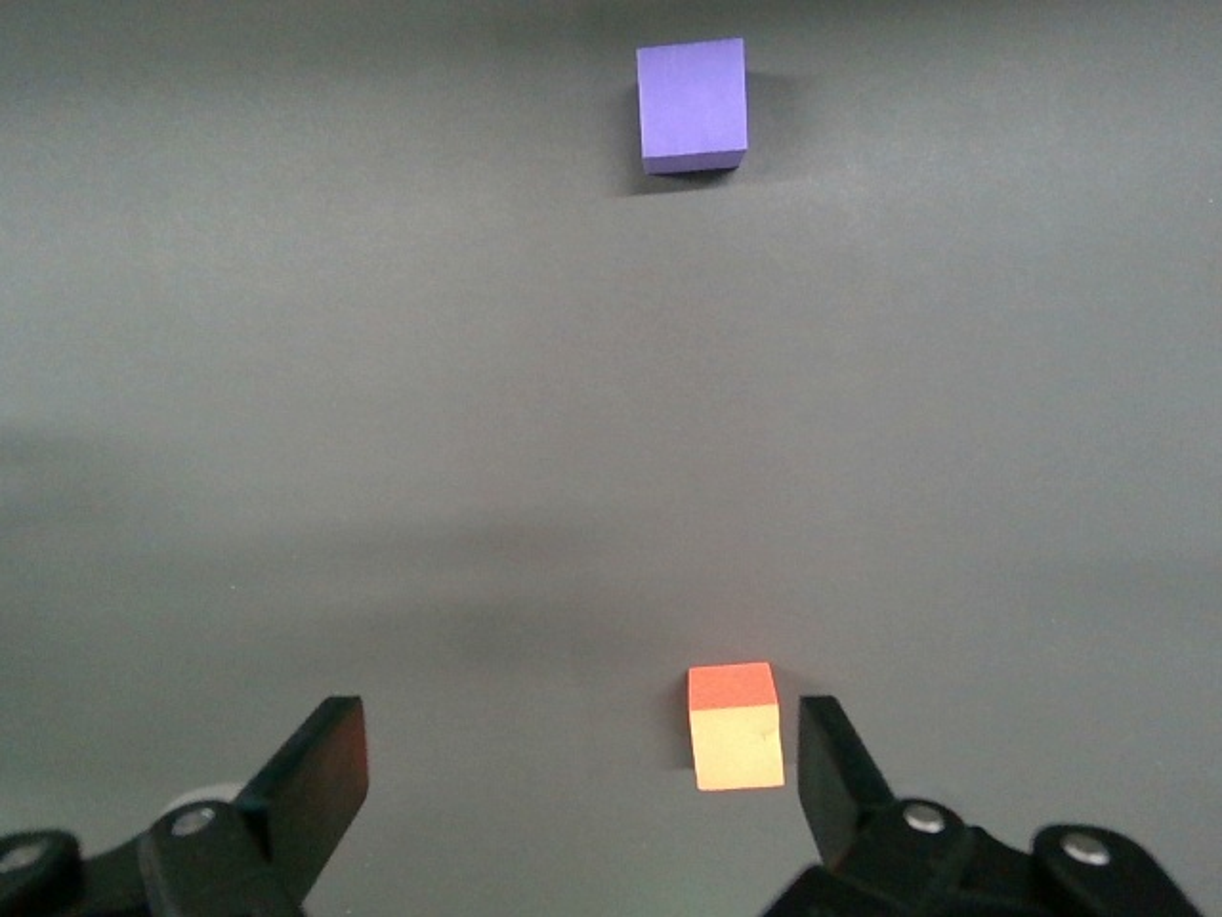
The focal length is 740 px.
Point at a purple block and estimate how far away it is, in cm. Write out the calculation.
Location: (694, 102)
Endpoints: (638, 110), (746, 104)
Span in pixels = √((746 − 638)² + (110 − 104)²) = 108 px
Actual span ≈ 6.3 cm
Depth = focal length × actual span / span in pixels = 740 × 6.3 / 108 = 43.2 cm
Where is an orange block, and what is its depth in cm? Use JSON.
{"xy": [737, 725], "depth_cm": 50.1}
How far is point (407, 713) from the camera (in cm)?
59.1
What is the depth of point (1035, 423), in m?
0.501
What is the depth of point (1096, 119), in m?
0.459
